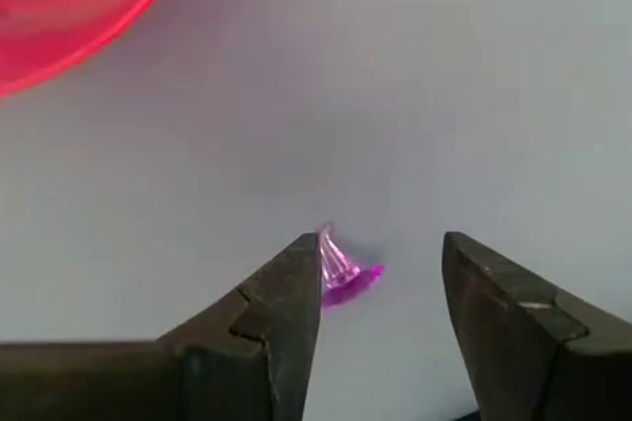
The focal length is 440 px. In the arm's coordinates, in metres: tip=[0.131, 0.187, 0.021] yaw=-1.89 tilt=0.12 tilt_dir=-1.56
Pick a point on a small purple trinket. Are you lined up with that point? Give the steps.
Small purple trinket: pixel (341, 271)
Spot straight below the gripper: (369, 210)
Offset right in the picture ~ -0.008 m
Offset up in the picture ~ -0.020 m
Picture right, in the arm's axes = (cos(yaw), sin(yaw)) = (cos(-1.89), sin(-1.89)) = (-0.314, -0.949)
Picture up, in the arm's axes = (-sin(yaw), cos(yaw)) = (0.949, -0.314)
Move = offset right * picture right + offset up * picture up = -0.008 * (-0.314, -0.949) + (-0.020) * (0.949, -0.314) = (-0.016, 0.014) m
New position = tip + move = (0.131, 0.187) + (-0.016, 0.014) = (0.115, 0.201) m
Length of the move = sqrt((-0.016)**2 + 0.014**2) = 0.021 m
Lined up (within 0.02 m)? 0.021 >= 0.02, so no
